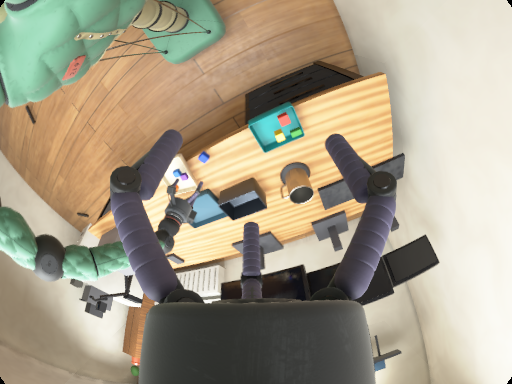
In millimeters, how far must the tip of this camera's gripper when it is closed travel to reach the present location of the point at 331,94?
686

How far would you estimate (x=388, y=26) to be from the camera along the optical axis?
52.2cm

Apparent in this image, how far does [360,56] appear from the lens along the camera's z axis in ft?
3.219

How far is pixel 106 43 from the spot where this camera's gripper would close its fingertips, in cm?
47.8

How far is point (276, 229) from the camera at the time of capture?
48.03 inches

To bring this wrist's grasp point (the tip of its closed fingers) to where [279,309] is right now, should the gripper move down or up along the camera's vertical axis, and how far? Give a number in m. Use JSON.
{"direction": "down", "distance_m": 0.036}

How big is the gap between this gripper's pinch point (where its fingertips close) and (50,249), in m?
0.415

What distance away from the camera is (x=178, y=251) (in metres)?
1.397

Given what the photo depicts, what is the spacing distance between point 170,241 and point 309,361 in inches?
21.91

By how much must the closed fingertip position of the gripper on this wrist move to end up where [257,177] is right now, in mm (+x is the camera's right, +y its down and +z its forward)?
(9, -57, 779)

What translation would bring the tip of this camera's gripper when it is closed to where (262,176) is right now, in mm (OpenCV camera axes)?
(33, -62, 776)

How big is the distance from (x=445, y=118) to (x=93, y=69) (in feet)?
7.734

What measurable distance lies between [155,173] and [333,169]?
0.929m

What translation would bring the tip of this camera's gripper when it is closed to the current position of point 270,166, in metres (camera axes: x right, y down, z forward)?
(0.068, -0.105, 0.737)

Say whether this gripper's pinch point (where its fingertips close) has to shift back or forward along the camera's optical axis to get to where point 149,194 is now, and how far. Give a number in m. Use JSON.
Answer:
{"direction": "back", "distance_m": 0.056}

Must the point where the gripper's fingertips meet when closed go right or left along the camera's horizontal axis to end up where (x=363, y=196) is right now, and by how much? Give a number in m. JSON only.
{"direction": "right", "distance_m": 0.050}

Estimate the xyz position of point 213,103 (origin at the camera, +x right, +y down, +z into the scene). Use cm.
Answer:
(-32.6, -67.9, 132.8)

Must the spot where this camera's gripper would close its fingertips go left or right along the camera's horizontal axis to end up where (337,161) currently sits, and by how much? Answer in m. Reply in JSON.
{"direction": "right", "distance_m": 0.045}

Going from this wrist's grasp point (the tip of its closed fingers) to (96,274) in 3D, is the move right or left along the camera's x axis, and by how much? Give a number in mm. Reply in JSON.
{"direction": "left", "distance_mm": 349}

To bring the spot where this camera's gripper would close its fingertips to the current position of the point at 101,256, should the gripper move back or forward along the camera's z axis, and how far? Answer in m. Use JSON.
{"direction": "forward", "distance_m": 0.184}
